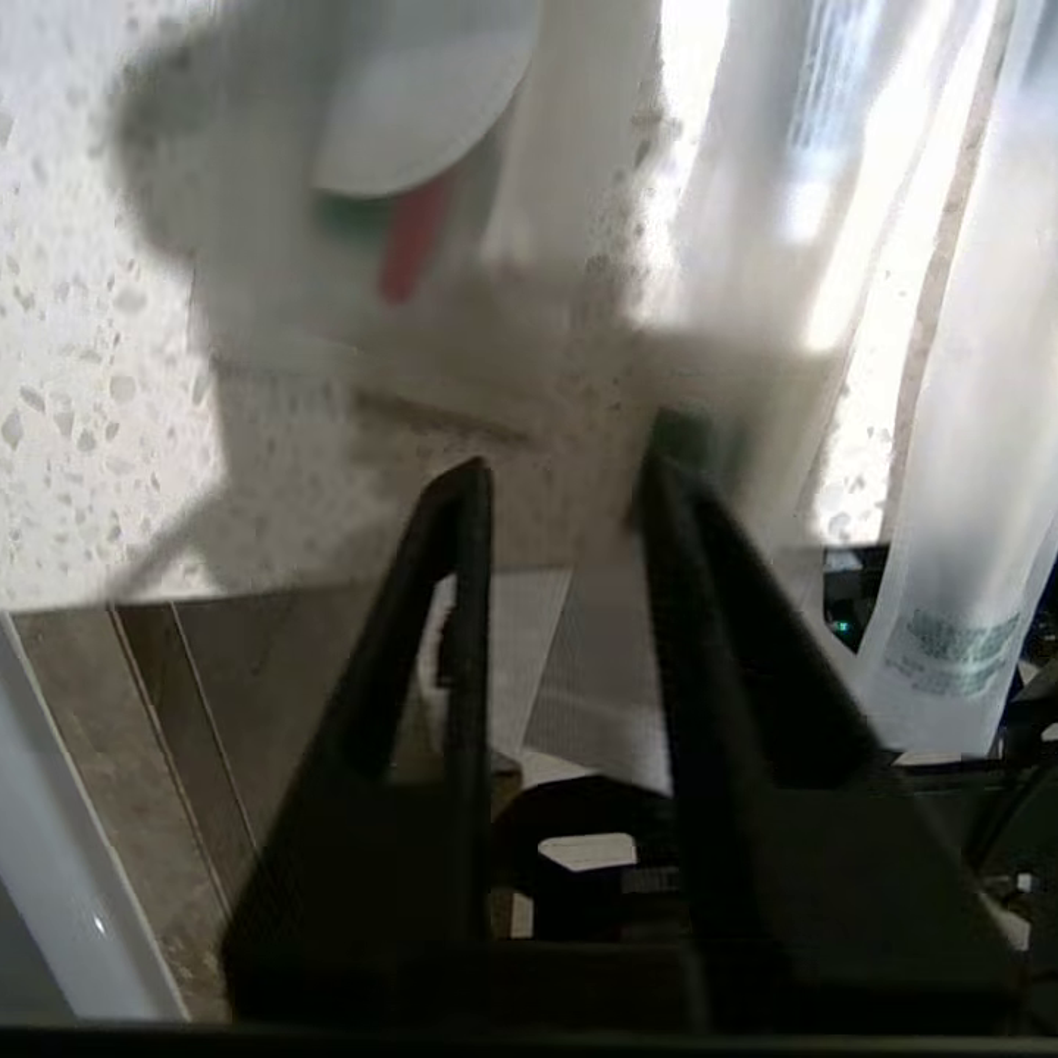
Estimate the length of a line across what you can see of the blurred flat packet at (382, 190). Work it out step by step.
Real span ≈ 7.1 cm
Endpoints: (215, 170), (598, 218)
Span in pixels = sqrt((598 - 215)^2 + (218 - 170)^2) = 386 px
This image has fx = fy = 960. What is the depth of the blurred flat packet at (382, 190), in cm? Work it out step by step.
Distance = focal length * real span / span in pixels = 960 * 7.1 / 386 = 17.7 cm
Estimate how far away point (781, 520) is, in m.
0.20
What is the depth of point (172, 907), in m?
0.60
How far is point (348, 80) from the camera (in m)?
0.17
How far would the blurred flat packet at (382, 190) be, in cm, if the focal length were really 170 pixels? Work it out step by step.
Distance = focal length * real span / span in pixels = 170 * 7.1 / 386 = 3.1 cm
